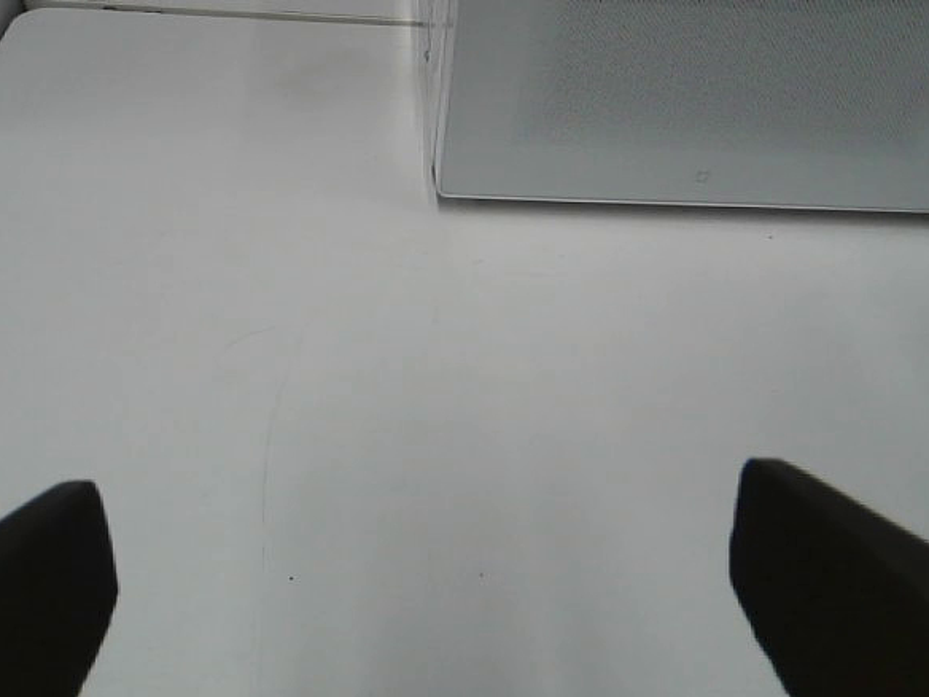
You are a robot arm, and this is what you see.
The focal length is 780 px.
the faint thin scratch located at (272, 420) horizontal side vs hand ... left
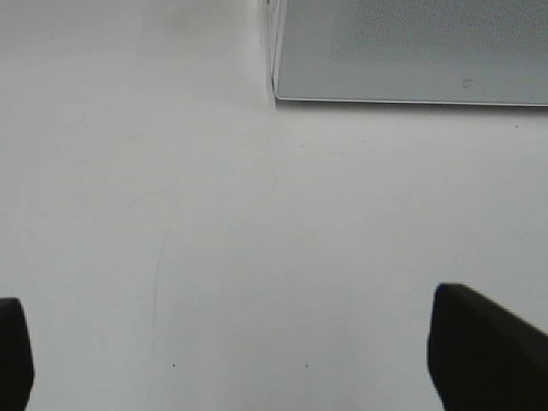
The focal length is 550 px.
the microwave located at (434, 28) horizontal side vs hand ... right
